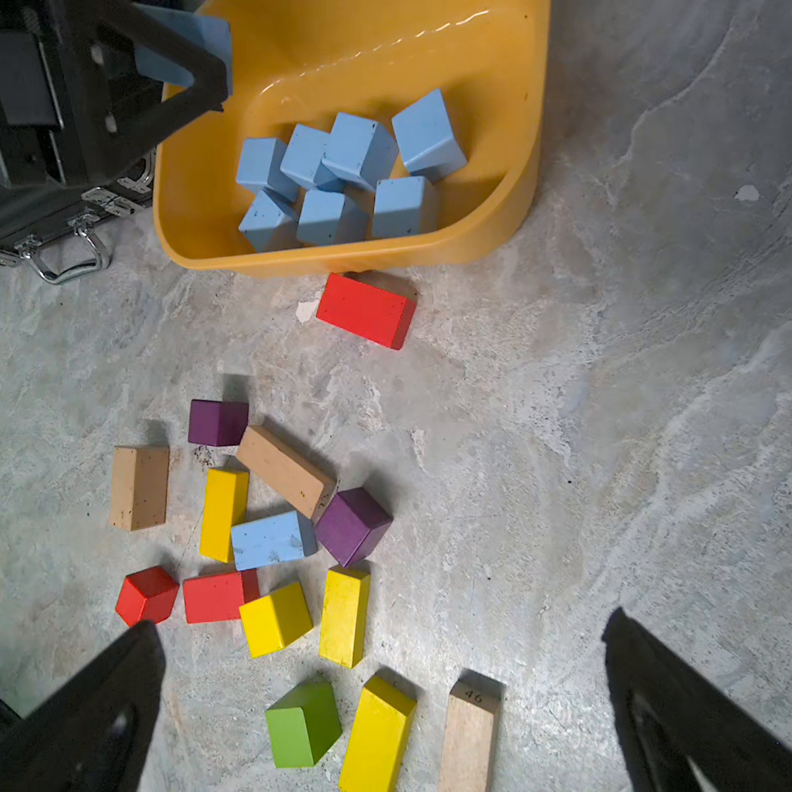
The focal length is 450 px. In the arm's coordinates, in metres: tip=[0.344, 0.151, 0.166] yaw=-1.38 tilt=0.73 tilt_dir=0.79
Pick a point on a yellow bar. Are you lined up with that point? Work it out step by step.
Yellow bar: at (342, 639)
Spot straight below the gripper: (511, 527)
Gap right in the picture ≈ -0.100 m
Gap up in the picture ≈ -0.068 m
Picture right, in the arm's axes = (cos(yaw), sin(yaw)) = (cos(-1.38), sin(-1.38)) = (0.190, -0.982)
Picture up, in the arm's axes = (-sin(yaw), cos(yaw)) = (0.982, 0.190)
Move = gap right × picture right + gap up × picture up = -0.100 × (0.190, -0.982) + (-0.068) × (0.982, 0.190) = (-0.086, 0.085) m
New position = tip + move = (0.344, 0.151) + (-0.086, 0.085) = (0.258, 0.236) m
Distance to move = √((-0.086)² + 0.085²) = 0.121 m
Lined up (within 0.02 m)? 0.121 ≥ 0.02, so no
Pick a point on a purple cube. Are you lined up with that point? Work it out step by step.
Purple cube: at (355, 521)
Spot straight below the gripper: (511, 527)
Gap right in the picture ≈ -0.081 m
Gap up in the picture ≈ 0.000 m
Picture right, in the arm's axes = (cos(yaw), sin(yaw)) = (cos(-1.38), sin(-1.38)) = (0.190, -0.982)
Picture up, in the arm's axes = (-sin(yaw), cos(yaw)) = (0.982, 0.190)
Move = gap right × picture right + gap up × picture up = -0.081 × (0.190, -0.982) + 0.000 × (0.982, 0.190) = (-0.015, 0.080) m
New position = tip + move = (0.344, 0.151) + (-0.015, 0.080) = (0.329, 0.231) m
Distance to move = √((-0.015)² + 0.080²) = 0.081 m
Lined up (within 0.02 m)? 0.081 ≥ 0.02, so no
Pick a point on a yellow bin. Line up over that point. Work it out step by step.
Yellow bin: at (324, 56)
Spot straight below the gripper: (511, 527)
Gap right in the picture ≈ -0.117 m
Gap up in the picture ≈ 0.295 m
Picture right, in the arm's axes = (cos(yaw), sin(yaw)) = (cos(-1.38), sin(-1.38)) = (0.190, -0.982)
Picture up, in the arm's axes = (-sin(yaw), cos(yaw)) = (0.982, 0.190)
Move = gap right × picture right + gap up × picture up = -0.117 × (0.190, -0.982) + 0.295 × (0.982, 0.190) = (0.267, 0.171) m
New position = tip + move = (0.344, 0.151) + (0.267, 0.171) = (0.611, 0.322) m
Distance to move = √(0.267² + 0.171²) = 0.317 m
Already lined up (within 0.02 m)? 0.317 ≥ 0.02, so no
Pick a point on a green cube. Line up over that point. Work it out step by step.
Green cube: at (302, 719)
Spot straight below the gripper: (511, 527)
Gap right in the picture ≈ -0.118 m
Gap up in the picture ≈ -0.109 m
Picture right, in the arm's axes = (cos(yaw), sin(yaw)) = (cos(-1.38), sin(-1.38)) = (0.190, -0.982)
Picture up, in the arm's axes = (-sin(yaw), cos(yaw)) = (0.982, 0.190)
Move = gap right × picture right + gap up × picture up = -0.118 × (0.190, -0.982) + (-0.109) × (0.982, 0.190) = (-0.129, 0.095) m
New position = tip + move = (0.344, 0.151) + (-0.129, 0.095) = (0.215, 0.246) m
Distance to move = √((-0.129)² + 0.095²) = 0.160 m
Already lined up (within 0.02 m)? 0.160 ≥ 0.02, so no
